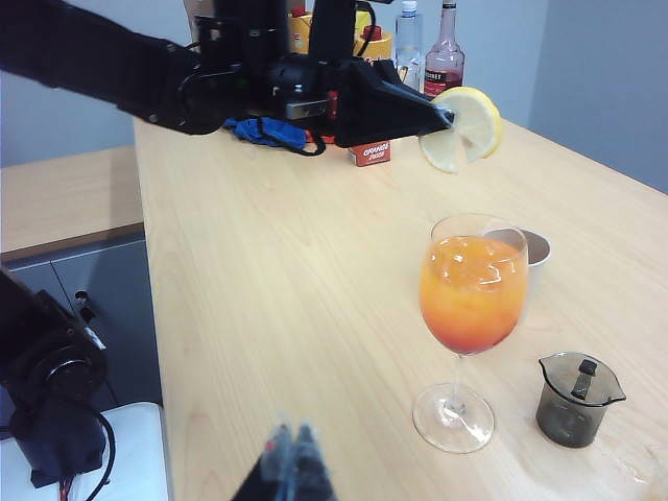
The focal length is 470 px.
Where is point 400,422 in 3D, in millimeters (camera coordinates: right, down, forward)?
(56, 161, 443)

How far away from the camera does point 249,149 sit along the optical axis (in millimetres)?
1018

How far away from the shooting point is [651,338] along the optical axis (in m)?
0.515

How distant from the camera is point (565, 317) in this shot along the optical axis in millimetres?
548

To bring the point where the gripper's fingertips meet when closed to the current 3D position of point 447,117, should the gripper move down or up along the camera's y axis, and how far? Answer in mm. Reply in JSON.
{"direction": "up", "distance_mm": 128}

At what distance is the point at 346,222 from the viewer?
2.453 feet

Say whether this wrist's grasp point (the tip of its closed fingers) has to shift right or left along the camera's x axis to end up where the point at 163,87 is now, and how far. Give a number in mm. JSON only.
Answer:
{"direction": "left", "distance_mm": 116}

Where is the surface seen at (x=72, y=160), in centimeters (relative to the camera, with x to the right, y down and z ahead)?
(-74.6, -24.8, 133.2)

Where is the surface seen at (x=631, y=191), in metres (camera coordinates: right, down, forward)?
(0.482, -0.095, 0.788)

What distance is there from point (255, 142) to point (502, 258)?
0.816m

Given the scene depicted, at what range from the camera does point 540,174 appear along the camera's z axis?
856 mm

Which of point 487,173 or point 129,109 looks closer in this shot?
point 129,109

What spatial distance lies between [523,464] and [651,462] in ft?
0.350

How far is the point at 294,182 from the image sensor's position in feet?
2.886

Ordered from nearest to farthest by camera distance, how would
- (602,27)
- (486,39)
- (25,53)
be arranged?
1. (25,53)
2. (602,27)
3. (486,39)

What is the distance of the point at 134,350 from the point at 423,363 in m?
0.932

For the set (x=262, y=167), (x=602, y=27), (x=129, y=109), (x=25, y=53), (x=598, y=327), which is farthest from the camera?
(x=602, y=27)

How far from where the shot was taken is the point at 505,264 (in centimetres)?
32.5

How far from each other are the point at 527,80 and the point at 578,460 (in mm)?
2516

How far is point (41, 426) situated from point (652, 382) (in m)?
0.543

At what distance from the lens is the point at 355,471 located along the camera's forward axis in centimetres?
40.4

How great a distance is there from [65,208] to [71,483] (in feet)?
2.830

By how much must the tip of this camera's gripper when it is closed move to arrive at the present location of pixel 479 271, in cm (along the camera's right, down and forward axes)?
(10.4, -2.1, 22.8)

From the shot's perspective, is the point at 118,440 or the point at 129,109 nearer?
the point at 129,109

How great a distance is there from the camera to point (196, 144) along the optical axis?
106.5 cm

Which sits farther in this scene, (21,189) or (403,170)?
(21,189)

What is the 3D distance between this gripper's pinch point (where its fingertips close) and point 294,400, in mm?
390
